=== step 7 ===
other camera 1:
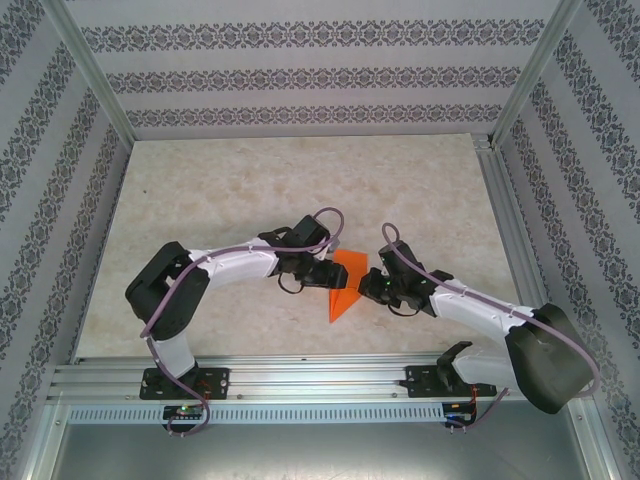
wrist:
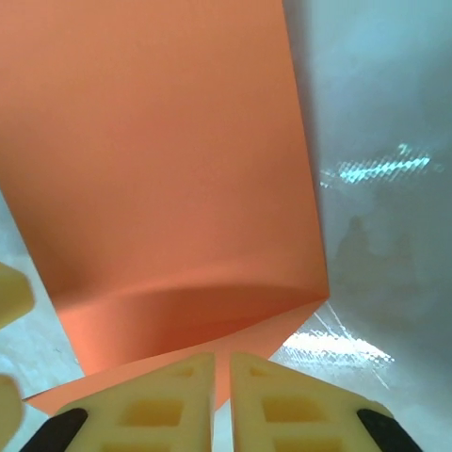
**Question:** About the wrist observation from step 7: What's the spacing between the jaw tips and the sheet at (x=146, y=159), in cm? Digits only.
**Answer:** 7.0

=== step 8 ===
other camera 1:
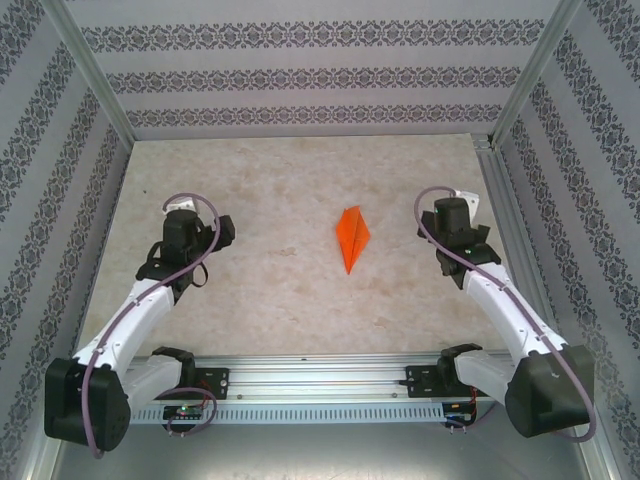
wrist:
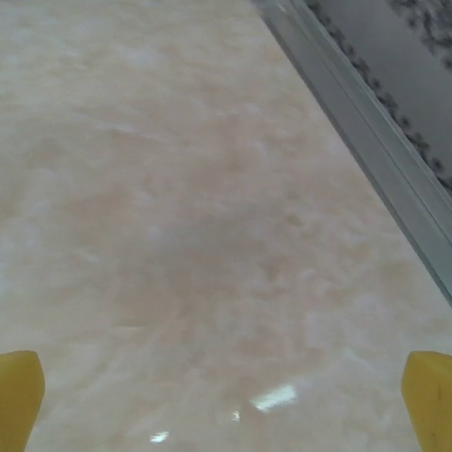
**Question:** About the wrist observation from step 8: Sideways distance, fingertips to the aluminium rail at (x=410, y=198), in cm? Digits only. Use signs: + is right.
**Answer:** +16.0

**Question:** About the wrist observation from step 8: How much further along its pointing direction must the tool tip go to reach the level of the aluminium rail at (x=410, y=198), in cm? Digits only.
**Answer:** 22.4

